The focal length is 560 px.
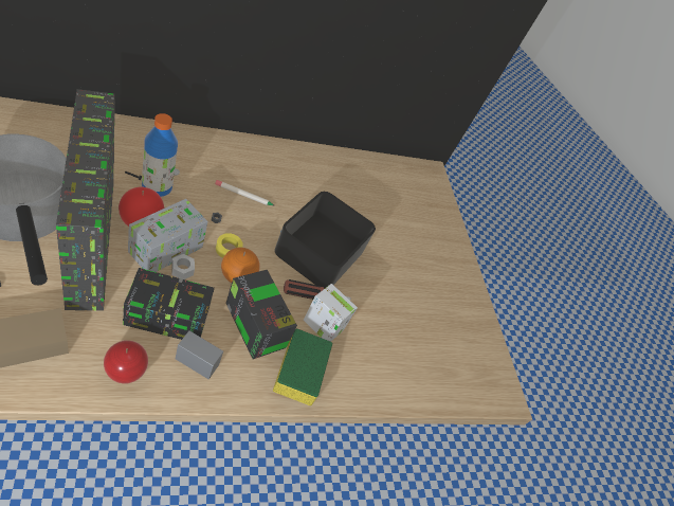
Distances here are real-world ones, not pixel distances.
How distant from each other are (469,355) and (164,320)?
57.8 cm

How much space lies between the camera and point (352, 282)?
1.12 meters

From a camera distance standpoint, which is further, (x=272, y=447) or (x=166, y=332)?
(x=272, y=447)

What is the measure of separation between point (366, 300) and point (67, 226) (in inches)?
22.51

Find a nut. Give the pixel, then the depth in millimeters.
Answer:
[184, 261], 1017 millimeters

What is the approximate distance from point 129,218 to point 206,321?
0.23 m

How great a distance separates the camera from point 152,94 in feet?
3.89

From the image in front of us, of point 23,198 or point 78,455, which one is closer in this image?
point 23,198

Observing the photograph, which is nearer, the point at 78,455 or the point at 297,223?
the point at 297,223

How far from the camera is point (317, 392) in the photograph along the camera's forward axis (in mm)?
907

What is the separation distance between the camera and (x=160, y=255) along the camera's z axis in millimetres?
966

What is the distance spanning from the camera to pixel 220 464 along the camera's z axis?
147.5 cm

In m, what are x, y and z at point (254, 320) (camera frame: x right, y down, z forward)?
(-0.134, 0.109, 0.906)

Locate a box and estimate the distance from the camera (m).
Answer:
(166, 235), 0.956 m

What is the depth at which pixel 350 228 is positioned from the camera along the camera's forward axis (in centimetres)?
117.6

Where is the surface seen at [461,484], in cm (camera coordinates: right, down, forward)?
(36.0, 67.0, 166.1)

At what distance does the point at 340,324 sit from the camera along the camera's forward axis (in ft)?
3.17

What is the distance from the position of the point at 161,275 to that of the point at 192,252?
13.3 centimetres

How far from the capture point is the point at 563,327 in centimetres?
218.6
